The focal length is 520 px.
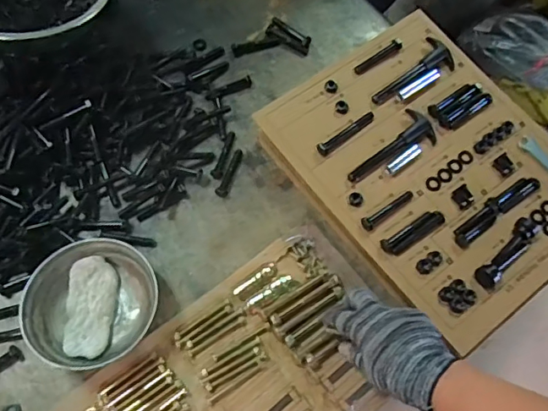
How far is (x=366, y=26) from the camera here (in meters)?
0.84

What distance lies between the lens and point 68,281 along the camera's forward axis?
2.054ft

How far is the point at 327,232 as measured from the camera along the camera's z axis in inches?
27.10

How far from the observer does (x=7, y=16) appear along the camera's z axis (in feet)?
2.35

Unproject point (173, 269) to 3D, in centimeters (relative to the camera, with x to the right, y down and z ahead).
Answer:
(-12.8, 8.1, 66.2)

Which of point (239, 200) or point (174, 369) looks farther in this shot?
point (239, 200)

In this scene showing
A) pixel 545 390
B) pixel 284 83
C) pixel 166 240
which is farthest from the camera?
pixel 545 390

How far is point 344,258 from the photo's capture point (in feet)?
2.19

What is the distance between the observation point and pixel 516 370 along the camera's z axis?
137.3 centimetres

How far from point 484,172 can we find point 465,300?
18.1cm

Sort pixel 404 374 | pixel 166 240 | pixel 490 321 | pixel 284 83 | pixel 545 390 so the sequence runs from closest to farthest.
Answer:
pixel 404 374
pixel 490 321
pixel 166 240
pixel 284 83
pixel 545 390

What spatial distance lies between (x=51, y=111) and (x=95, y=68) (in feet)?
0.29

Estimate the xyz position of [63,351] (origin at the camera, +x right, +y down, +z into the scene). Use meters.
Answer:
(-0.237, 0.164, 0.583)

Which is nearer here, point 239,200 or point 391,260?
point 391,260

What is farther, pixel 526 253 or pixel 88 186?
pixel 88 186

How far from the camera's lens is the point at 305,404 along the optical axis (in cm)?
59.0

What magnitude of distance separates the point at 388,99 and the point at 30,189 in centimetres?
49.0

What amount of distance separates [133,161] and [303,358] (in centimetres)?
35.3

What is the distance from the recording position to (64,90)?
71.3cm

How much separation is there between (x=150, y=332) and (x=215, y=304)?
0.269 feet

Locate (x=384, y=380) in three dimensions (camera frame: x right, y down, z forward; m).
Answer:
(0.110, 0.174, 0.519)

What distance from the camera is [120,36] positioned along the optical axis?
82.4 centimetres

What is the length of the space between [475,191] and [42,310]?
54.4cm
